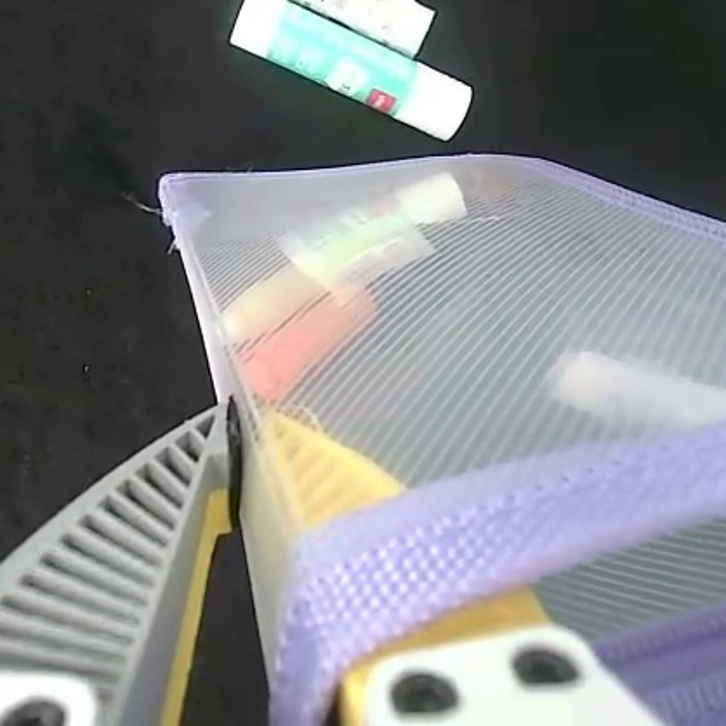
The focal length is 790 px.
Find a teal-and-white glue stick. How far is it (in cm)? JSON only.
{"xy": [282, 32], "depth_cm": 28.1}
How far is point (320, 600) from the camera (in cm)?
8.3
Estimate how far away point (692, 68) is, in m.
0.30
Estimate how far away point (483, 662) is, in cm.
7.4
